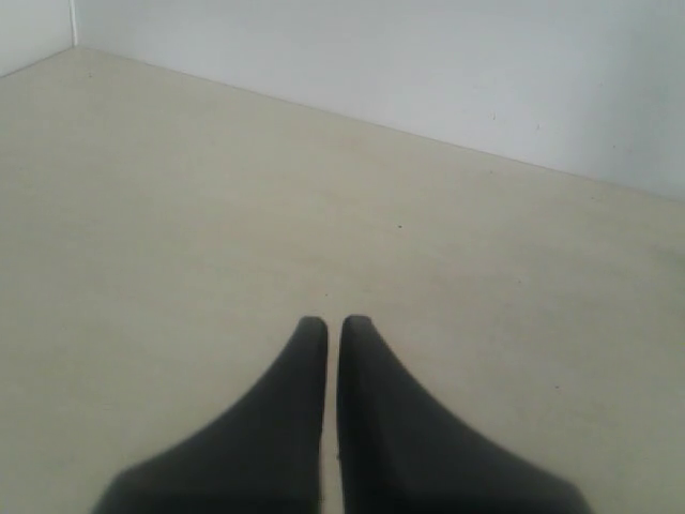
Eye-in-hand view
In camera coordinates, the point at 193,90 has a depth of sixty-six centimetres.
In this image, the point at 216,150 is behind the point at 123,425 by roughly twenty-six centimetres.
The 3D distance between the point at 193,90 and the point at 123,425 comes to forty-seven centimetres.
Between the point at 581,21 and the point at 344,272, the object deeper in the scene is the point at 581,21.
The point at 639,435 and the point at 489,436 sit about eleven centimetres from each other.
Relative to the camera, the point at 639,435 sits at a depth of thirty-four centimetres.
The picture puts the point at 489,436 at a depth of thirty-two centimetres.
